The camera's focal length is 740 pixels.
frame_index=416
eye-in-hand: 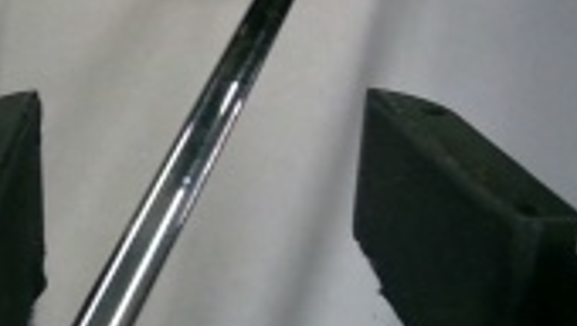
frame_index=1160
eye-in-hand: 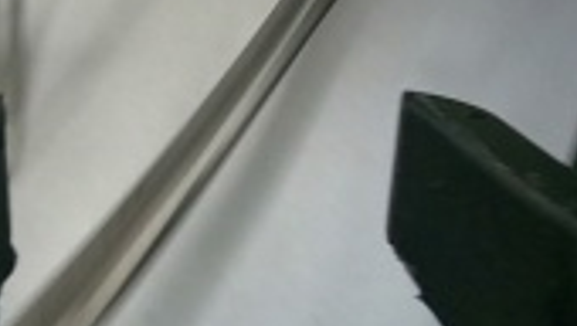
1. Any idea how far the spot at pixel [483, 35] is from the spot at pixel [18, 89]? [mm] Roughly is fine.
141 mm
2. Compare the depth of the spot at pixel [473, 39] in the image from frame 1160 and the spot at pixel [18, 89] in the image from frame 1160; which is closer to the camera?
the spot at pixel [18, 89] in the image from frame 1160
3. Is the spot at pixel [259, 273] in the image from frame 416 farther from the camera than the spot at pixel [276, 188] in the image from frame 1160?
no
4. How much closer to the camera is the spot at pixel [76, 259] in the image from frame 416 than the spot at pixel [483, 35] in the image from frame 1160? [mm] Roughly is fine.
74 mm
